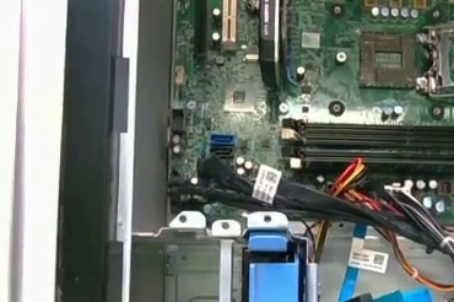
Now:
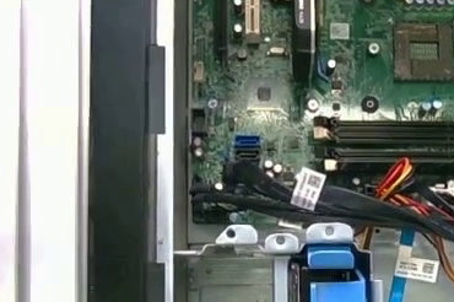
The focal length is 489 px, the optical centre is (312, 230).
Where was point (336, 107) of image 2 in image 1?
[305, 110]
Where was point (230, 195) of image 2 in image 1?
[200, 188]
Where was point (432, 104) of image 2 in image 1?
[393, 110]
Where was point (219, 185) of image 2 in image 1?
[194, 180]
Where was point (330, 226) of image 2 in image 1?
[268, 214]
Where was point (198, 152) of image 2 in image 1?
[176, 149]
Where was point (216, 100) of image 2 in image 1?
[195, 101]
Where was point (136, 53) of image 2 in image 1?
[103, 63]
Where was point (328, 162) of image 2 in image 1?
[293, 160]
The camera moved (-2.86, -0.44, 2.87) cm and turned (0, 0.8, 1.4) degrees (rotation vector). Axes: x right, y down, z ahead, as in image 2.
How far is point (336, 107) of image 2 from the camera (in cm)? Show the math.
In image 1: (305, 110)
Lens distortion: small
With the camera's turn undone = (305, 110) rotated by (0, -0.8, -1.4) degrees = (295, 110)
Disparity in x = 295 - 336 = -41 px
Pixels from centre = 295 - 312 = -17 px
Depth = (focal length * move right - pixels from centre * move ahead) / disparity = (489 * (-2.86) - (-17) * 2.87) / (-41) = (-1398.54 - (-48.79)) / (-41) = -1349.75 / (-41) = 32.9 cm
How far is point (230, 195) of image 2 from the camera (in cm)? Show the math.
In image 1: (200, 188)
Lens distortion: small
With the camera's turn undone = (200, 188) rotated by (0, -0.8, -1.4) degrees = (192, 191)
Disparity in x = 192 - 230 = -38 px
Pixels from centre = 192 - 312 = -120 px
Depth = (focal length * move right - pixels from centre * move ahead) / disparity = (489 * (-2.86) - (-120) * 2.87) / (-38) = (-1398.54 - (-344.4)) / (-38) = -1054.14 / (-38) = 27.7 cm
